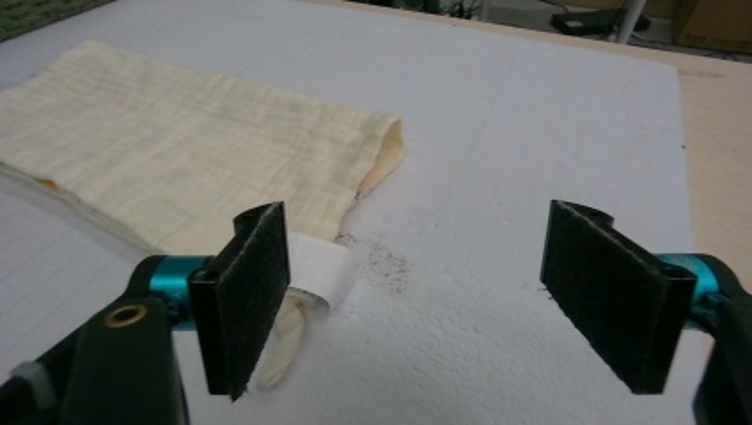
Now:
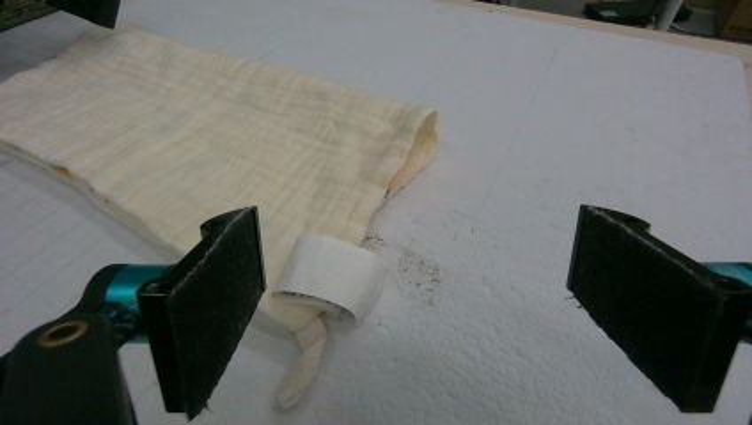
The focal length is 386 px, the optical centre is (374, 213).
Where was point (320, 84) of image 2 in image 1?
[294, 96]
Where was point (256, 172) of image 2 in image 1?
[235, 180]
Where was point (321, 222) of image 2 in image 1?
[298, 223]
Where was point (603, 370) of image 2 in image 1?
[549, 342]
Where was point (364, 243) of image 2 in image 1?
[337, 240]
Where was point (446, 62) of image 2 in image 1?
[412, 74]
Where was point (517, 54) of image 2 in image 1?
[477, 65]
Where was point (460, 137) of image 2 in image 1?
[425, 142]
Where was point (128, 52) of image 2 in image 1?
[108, 69]
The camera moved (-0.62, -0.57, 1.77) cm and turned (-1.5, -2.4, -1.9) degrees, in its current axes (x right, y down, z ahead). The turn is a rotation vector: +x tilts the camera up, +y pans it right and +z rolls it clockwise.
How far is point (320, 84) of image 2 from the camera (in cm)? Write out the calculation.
In image 1: (294, 96)
Lens distortion: small
With the camera's turn undone = (294, 96) rotated by (1.5, 2.4, 1.9) degrees = (314, 83)
Disparity in x = 314 - 320 = -6 px, too small to triangulate
Depth by eye ≈ 25.6 cm
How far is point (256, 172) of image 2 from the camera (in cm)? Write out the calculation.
In image 1: (235, 180)
Lens distortion: small
With the camera's turn undone = (235, 180) rotated by (1.5, 2.4, 1.9) degrees = (254, 166)
Disparity in y = 166 - 172 = -6 px, too small to triangulate
Depth by eye ≈ 21.7 cm
